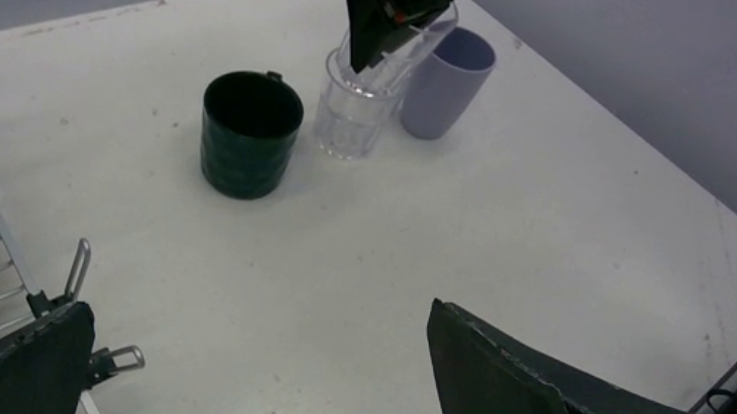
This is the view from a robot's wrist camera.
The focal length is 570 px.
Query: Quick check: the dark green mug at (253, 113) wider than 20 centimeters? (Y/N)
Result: N.
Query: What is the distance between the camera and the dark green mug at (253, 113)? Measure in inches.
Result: 21.7 inches.
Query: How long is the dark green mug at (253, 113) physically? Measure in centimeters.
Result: 11.4 centimeters.
